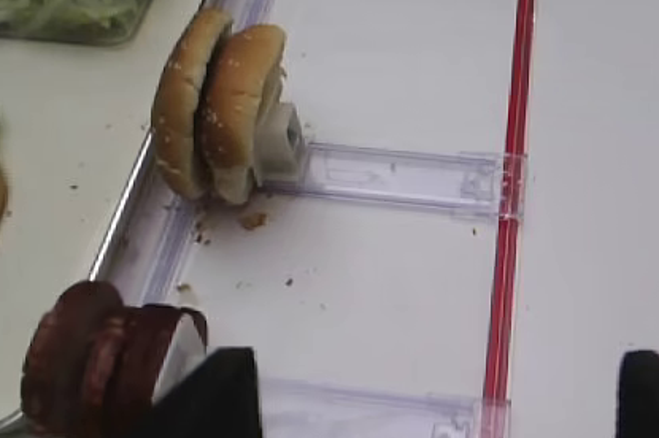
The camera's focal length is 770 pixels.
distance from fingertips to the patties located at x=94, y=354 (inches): 8.5
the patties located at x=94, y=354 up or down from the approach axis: down
